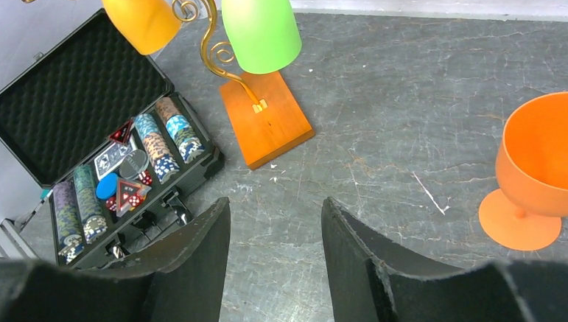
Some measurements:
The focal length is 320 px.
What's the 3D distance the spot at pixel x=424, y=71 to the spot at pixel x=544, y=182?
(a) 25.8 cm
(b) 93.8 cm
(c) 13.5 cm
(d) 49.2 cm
(a)
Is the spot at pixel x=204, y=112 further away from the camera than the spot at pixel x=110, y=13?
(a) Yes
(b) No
(a)
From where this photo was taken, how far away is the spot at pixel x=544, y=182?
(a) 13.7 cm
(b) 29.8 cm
(b)
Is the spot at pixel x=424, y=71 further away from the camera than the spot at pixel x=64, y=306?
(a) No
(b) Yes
(b)
